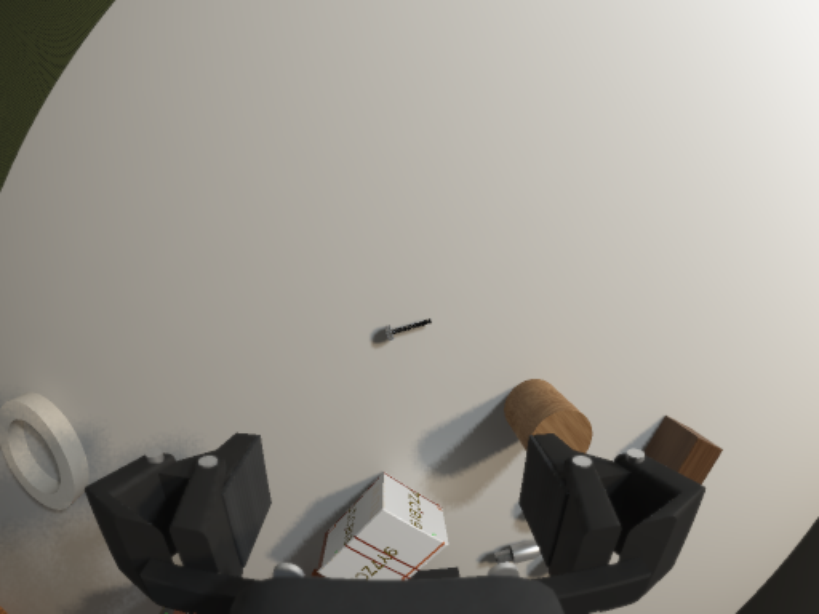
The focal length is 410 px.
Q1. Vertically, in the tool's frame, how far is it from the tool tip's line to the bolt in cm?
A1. Up 0.6 centimeters

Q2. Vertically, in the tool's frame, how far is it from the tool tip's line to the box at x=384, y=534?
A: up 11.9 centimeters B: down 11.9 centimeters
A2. B

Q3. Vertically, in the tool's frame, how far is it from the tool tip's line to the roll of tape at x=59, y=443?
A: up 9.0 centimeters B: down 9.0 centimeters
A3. B

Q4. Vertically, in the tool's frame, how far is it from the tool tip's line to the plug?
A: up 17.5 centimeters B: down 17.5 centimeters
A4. B

